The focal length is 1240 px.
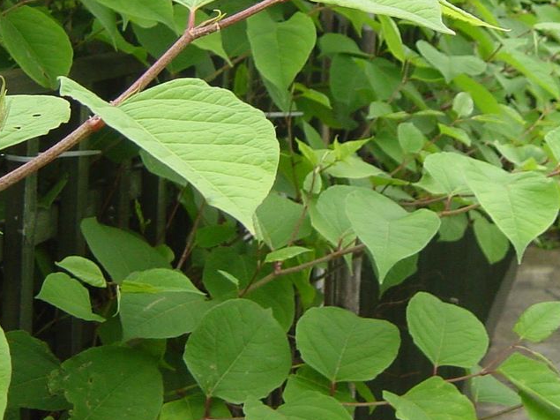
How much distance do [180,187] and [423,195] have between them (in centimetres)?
47

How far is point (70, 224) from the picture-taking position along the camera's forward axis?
1.79m

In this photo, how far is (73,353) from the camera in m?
1.75

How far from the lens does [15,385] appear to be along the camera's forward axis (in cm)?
146

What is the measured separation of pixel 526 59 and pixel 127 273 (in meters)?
1.23

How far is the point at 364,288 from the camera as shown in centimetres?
336

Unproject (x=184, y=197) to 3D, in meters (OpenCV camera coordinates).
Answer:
(-0.15, -0.02, 1.99)

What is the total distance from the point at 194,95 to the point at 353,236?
868 millimetres

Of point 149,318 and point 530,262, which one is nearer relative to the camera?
point 149,318

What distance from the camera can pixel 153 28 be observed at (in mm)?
1858

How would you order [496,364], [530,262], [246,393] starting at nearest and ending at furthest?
[246,393], [496,364], [530,262]

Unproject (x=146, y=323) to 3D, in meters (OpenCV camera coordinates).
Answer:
(-0.16, 0.13, 1.48)

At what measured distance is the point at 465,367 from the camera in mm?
1608

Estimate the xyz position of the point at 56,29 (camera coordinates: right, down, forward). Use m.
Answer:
(-0.28, -0.23, 1.59)

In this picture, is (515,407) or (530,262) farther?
(530,262)

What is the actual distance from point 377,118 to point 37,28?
104 centimetres

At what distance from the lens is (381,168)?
264cm

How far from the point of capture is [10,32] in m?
1.56

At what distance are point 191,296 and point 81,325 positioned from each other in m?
0.29

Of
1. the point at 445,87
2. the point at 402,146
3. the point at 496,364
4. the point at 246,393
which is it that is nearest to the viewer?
the point at 246,393

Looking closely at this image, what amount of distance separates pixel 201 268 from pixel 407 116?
59 cm

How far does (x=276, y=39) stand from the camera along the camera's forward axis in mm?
1823
